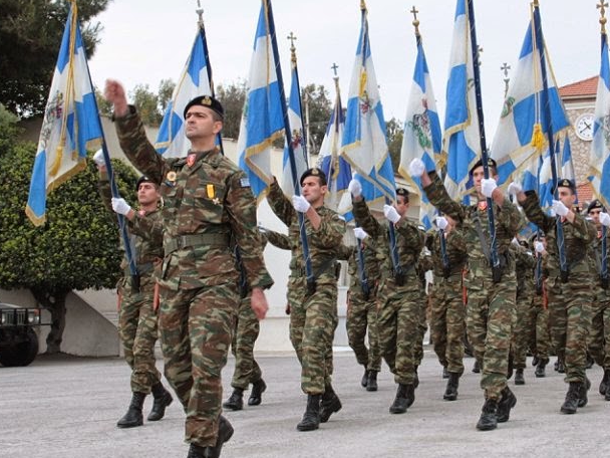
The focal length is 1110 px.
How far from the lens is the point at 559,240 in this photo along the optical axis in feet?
32.0

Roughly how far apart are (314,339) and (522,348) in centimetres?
549

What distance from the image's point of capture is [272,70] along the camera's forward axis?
10.3m

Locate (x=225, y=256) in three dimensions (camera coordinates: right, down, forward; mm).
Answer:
(-454, 157, 6374)

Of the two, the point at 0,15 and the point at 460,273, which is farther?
the point at 0,15

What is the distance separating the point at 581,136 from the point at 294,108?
34.9 meters

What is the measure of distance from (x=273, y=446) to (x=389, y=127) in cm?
5471

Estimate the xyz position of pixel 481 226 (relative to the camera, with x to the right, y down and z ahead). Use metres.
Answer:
(1.53, -0.02, 9.54)

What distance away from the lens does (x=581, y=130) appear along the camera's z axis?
45784 millimetres

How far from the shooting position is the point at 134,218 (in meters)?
8.89

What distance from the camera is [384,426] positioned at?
29.1ft

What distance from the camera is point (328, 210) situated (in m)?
9.70

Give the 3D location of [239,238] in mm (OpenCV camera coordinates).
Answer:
(-374, 54, 6363)

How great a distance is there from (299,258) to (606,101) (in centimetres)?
545

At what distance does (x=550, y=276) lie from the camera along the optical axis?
34.4 feet

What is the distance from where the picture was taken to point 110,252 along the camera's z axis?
78.5 ft

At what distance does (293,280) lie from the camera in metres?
10.8

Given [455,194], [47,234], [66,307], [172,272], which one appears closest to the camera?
[172,272]

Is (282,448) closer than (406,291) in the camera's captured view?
Yes

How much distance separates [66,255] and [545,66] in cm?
1437

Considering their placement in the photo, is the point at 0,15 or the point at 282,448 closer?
the point at 282,448

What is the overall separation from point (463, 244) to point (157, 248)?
4.32 metres

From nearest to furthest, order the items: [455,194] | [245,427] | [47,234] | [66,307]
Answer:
1. [245,427]
2. [455,194]
3. [47,234]
4. [66,307]
